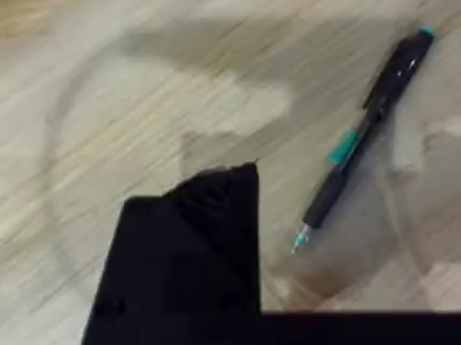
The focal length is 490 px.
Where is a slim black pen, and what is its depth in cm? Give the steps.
Position in the image: (364, 142)
Edge pixels: (304, 224), (424, 28)
Apparent size = sqrt((424 - 304)^2 + (224 - 28)^2) = 230 px
Real size ≈ 12.8 cm
Distance = focal length * real size / apparent size = 490 * 12.8 / 230 = 27.3 cm
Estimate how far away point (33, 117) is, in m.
0.284
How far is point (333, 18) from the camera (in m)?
0.281
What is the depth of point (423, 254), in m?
0.287
